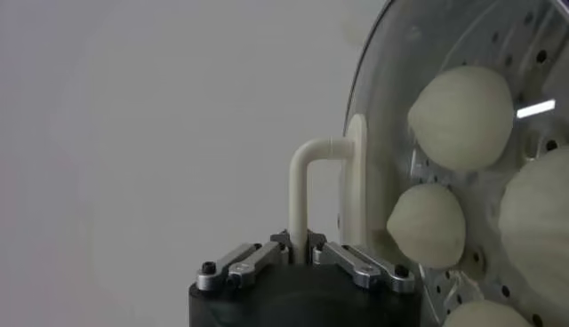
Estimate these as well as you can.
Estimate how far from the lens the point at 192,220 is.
516 mm

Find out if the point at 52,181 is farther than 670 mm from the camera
no

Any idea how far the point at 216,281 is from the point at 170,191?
414 mm

